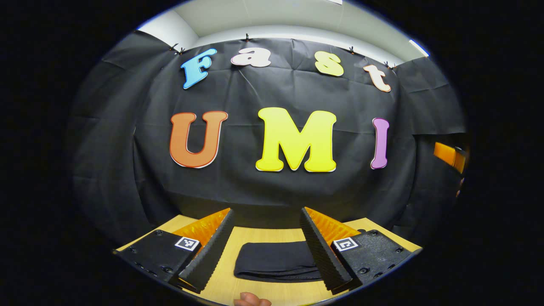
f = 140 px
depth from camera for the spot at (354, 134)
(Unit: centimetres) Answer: About 55.7 cm from the camera.
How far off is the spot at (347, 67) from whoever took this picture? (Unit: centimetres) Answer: Roughly 57.5 cm.
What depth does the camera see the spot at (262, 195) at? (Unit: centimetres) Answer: 54.4 cm from the camera.
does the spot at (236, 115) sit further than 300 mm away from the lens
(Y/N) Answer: Y.
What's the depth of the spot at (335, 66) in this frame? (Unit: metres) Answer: It's roughly 0.578 m from the lens.
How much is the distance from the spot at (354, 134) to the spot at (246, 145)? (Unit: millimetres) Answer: 508 mm
